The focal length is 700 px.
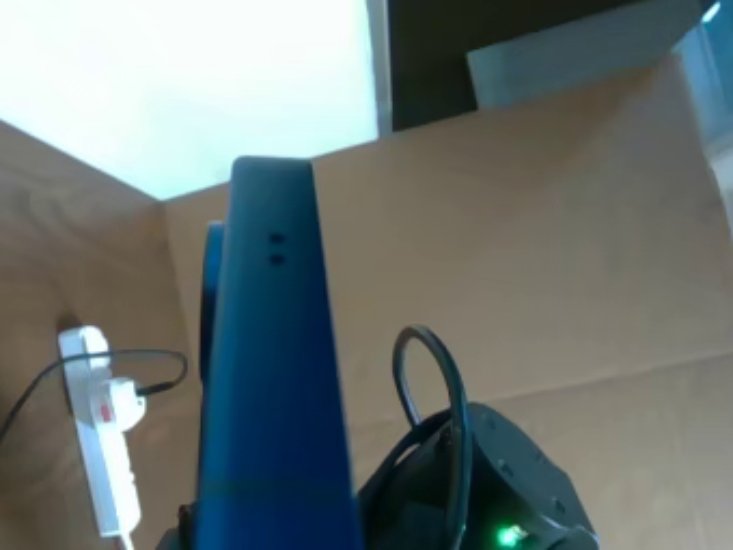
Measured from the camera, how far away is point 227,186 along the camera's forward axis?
1.095m

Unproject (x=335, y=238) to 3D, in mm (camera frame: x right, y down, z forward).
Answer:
(-50, -53, 1039)

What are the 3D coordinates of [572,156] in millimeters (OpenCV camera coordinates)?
(271, -159, 1023)

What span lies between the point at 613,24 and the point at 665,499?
2.157ft

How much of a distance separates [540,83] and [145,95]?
2.010ft

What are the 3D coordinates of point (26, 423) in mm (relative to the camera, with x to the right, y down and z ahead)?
(-288, 126, 550)

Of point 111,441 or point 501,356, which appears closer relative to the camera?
point 111,441

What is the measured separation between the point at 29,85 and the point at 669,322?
2.742 feet

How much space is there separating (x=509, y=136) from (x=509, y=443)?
2.650ft

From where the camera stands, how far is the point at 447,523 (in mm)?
202

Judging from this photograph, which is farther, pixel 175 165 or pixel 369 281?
pixel 369 281

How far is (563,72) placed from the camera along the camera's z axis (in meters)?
1.076

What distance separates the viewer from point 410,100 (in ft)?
3.528

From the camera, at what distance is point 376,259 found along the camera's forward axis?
102.9cm

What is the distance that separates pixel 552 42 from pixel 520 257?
0.323m

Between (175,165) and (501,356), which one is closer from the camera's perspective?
(175,165)

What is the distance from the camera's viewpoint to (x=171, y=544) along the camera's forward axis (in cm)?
8.2

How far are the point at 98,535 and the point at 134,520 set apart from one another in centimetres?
4.2

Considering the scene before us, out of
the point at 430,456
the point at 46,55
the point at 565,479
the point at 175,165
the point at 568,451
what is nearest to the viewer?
the point at 430,456

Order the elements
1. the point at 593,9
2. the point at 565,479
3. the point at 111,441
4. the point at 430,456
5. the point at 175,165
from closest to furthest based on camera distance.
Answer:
the point at 430,456, the point at 565,479, the point at 111,441, the point at 175,165, the point at 593,9

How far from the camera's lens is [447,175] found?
1034 millimetres

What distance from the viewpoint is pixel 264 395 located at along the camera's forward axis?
80 millimetres

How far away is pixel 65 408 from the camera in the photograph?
62.6 centimetres
